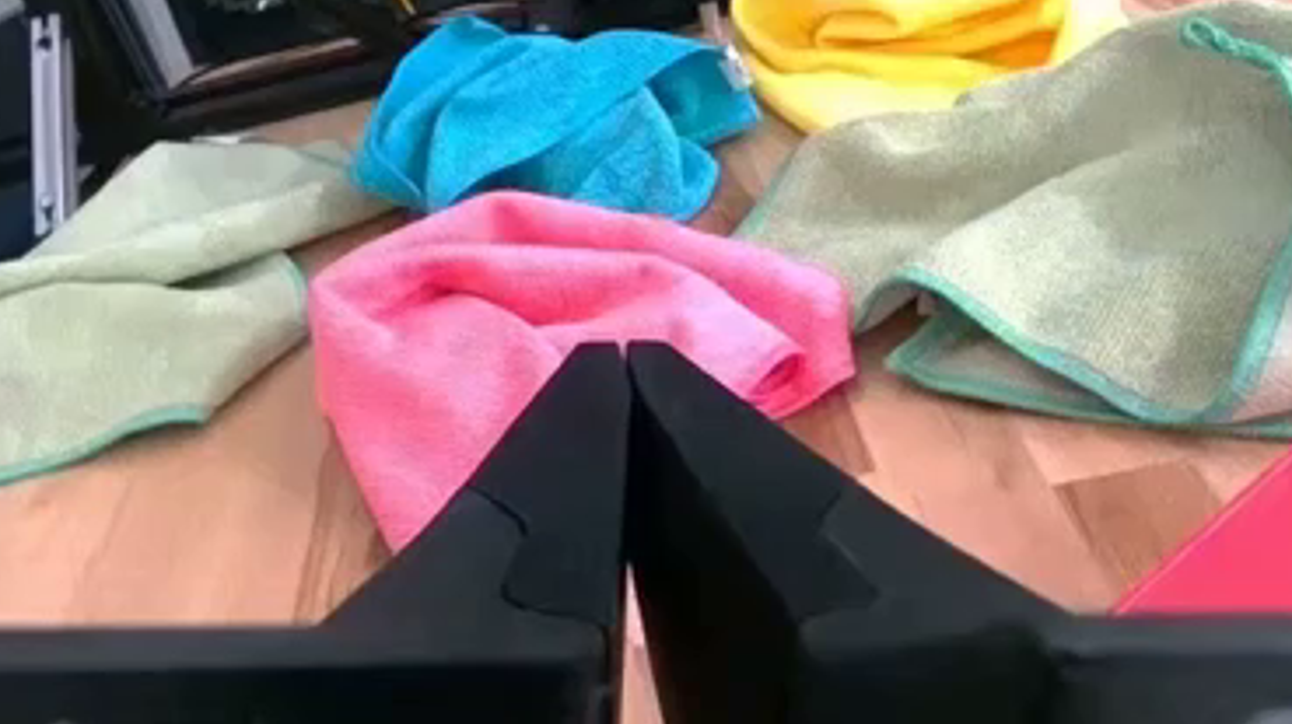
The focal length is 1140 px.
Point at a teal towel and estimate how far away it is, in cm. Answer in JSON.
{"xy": [579, 120], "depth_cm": 53.2}
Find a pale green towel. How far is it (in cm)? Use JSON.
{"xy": [1192, 211], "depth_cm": 37.5}
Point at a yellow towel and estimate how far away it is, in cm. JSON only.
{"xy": [880, 22], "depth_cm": 56.3}
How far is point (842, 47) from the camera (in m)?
0.572
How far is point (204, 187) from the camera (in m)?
0.622
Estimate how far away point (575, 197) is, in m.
0.516
